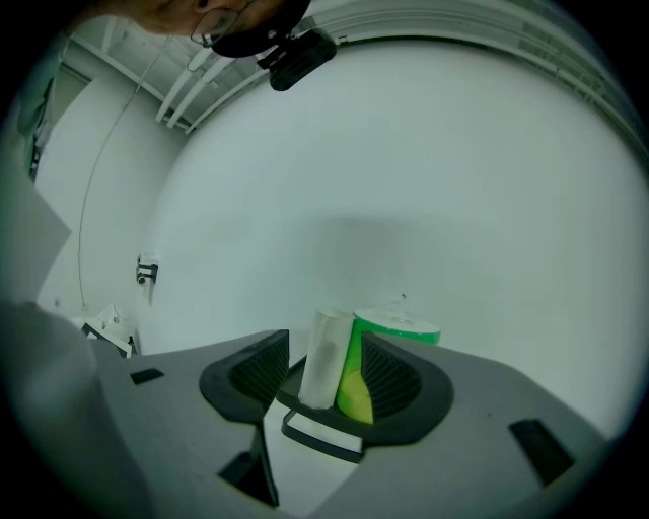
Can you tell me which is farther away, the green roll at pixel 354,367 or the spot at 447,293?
The spot at 447,293, I'd say.
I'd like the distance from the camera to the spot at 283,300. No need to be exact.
It's 10 in away.
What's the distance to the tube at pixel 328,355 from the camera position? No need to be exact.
Maybe 5 in.
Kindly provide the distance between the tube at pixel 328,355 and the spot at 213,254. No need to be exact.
The distance is about 15 in.
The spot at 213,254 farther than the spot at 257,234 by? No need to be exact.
Something like 2 in.
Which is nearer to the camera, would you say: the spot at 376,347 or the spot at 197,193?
Should be the spot at 376,347.
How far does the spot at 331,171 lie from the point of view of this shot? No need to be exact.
The camera is 10 in from the spot at 331,171.
